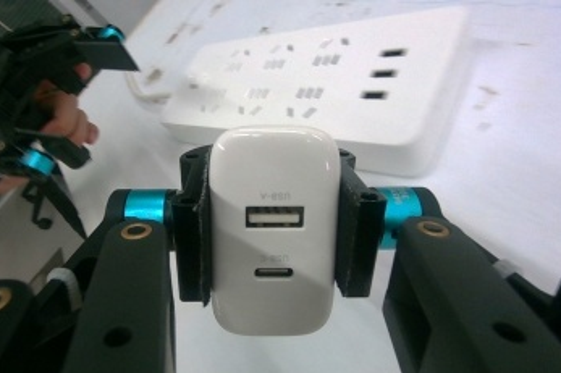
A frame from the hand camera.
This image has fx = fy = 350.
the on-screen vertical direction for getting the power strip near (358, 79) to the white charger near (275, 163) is down
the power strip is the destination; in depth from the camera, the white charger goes farther
